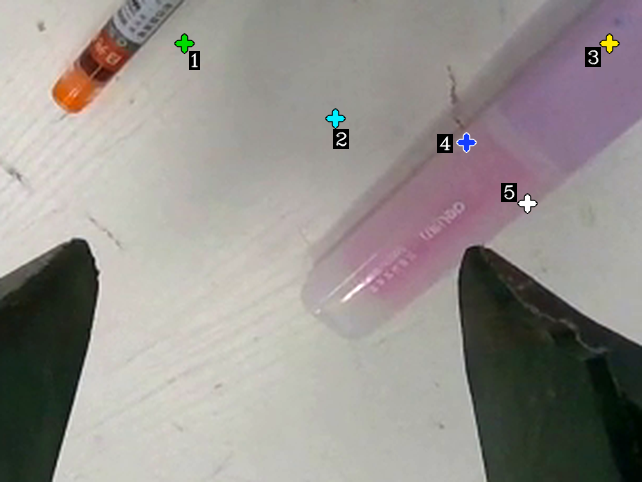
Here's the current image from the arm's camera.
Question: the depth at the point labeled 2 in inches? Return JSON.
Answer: {"answer_in": 7.9}

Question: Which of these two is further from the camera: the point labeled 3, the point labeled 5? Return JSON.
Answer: {"answer": "point labeled 5"}

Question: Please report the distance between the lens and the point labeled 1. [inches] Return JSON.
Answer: {"answer_in": 7.8}

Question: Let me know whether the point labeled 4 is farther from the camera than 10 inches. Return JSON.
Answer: {"answer": false}

